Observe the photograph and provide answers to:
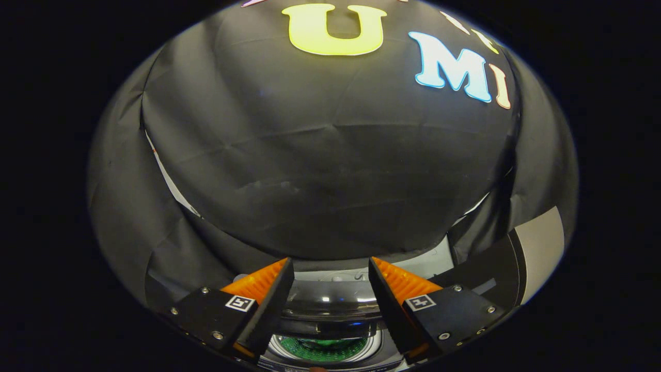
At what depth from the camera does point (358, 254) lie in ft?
3.29

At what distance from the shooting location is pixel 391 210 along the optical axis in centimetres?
75.5

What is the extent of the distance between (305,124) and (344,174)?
0.812 ft

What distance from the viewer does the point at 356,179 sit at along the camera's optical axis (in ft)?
2.06

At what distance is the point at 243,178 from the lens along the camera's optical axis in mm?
503

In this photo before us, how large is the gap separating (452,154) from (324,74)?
593 millimetres

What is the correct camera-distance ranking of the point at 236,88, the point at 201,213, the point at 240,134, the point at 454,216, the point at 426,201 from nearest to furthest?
the point at 236,88, the point at 240,134, the point at 201,213, the point at 426,201, the point at 454,216

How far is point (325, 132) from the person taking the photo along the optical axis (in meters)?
0.50

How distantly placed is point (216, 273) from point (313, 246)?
1.770 ft

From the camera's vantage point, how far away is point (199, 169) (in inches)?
15.95

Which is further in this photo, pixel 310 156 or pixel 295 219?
pixel 295 219

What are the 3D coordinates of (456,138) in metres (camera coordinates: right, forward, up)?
(0.489, 0.514, 0.252)

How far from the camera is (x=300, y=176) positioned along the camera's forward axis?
0.58 metres

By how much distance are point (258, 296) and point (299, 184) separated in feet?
1.75

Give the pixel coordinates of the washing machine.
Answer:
(330, 330)

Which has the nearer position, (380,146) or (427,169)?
(380,146)

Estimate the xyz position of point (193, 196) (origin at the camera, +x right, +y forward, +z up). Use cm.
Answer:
(-50.4, 45.1, -1.2)

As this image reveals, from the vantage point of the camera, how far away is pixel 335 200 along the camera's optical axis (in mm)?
680
